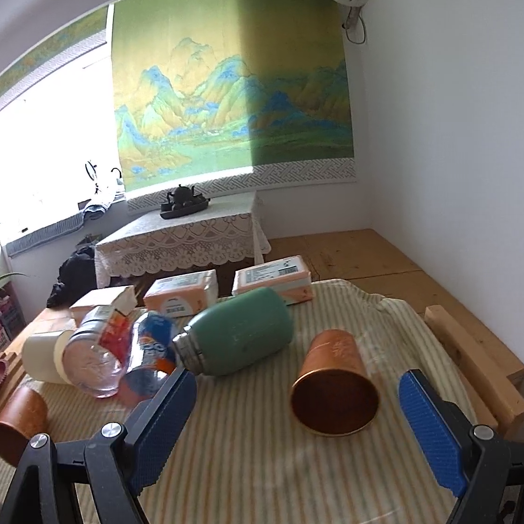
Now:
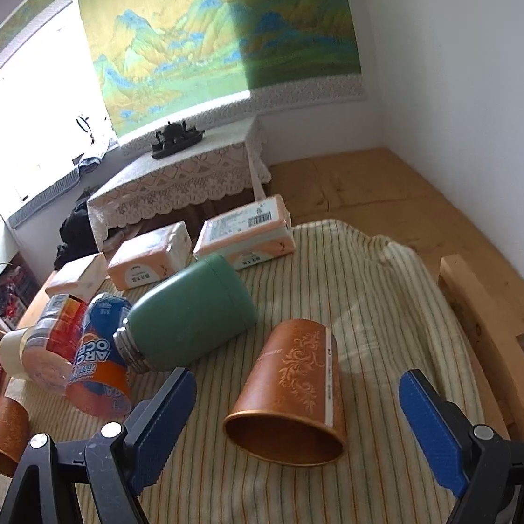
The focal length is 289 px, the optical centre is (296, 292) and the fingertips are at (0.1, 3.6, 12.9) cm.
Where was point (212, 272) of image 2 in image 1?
[265, 297]
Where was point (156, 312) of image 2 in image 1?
[217, 322]
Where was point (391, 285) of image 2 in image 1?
[389, 325]
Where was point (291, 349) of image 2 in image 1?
[336, 342]
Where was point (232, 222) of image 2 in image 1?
[264, 272]
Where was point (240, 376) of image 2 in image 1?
[280, 379]
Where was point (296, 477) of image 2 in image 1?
[339, 443]
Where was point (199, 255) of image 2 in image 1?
[237, 293]
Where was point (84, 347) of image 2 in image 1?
[141, 346]
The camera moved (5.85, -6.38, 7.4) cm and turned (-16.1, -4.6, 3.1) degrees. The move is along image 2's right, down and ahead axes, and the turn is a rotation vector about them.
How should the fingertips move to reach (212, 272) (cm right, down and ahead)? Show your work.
Same point in image 1: (265, 297)
Lens distortion: small
With the camera's turn undone = (265, 297) rotated by (16.1, 4.6, -3.1) degrees = (286, 215)
Shift in x = 286 - 212 = 74 px
Pixels from centre = 286 - 296 = -10 px
Depth = (focal length * move right - pixels from centre * move ahead) / shift = (289 * 5.85 - (-10) * 7.4) / 74 = (1690.65 - (-74)) / 74 = 1764.65 / 74 = 23.8 cm
Right of the camera ≈ -7.2 cm
Down from the camera ≈ -1.8 cm
From the fingertips = (right, down, depth) - fingertips = (-7.2, -1.8, 23.8) - (0.1, 3.6, 12.9) = (-7.3, -5.4, 10.9) cm
Between the fingers? no
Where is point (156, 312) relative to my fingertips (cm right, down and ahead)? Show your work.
Same point in image 1: (217, 322)
Lens distortion: too large to triangulate
Depth ≈ 21.6 cm
Right of the camera ≈ -11.5 cm
Down from the camera ≈ 1.6 cm
From the fingertips = (right, down, depth) - fingertips = (-11.5, 1.6, 21.6) - (0.1, 3.6, 12.9) = (-11.6, -2.0, 8.7) cm
Between the fingers? no
